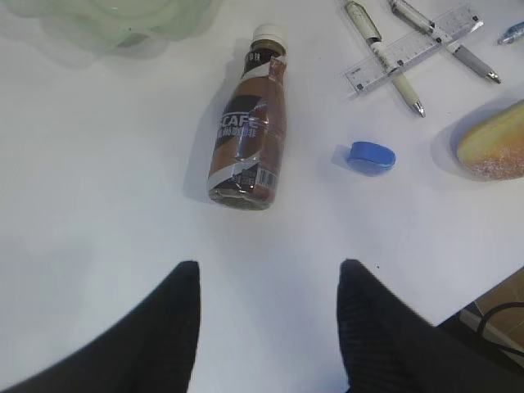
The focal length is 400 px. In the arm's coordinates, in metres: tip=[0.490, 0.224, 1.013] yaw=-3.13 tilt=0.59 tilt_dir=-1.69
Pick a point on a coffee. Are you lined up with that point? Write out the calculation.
Coffee: pixel (249, 130)
Going straight down, the gripper lands at: (241, 276)
Error right in the image ≈ 0.001 m
Error up in the image ≈ 0.115 m
Image right, in the arm's axes = (cos(yaw), sin(yaw)) = (cos(-3.13), sin(-3.13)) = (-1.000, -0.012)
Image up, in the arm's axes = (-sin(yaw), cos(yaw)) = (0.012, -1.000)
Move = error right · image right + error up · image up = 0.001 · (-1.000, -0.012) + 0.115 · (0.012, -1.000) = (0.000, -0.115) m
New position = tip + move = (0.490, 0.224) + (0.000, -0.115) = (0.490, 0.109) m
Length of the move = √(0.000² + (-0.115)²) = 0.115 m
Lined up (within 0.02 m)? 0.115 ≥ 0.02, so no
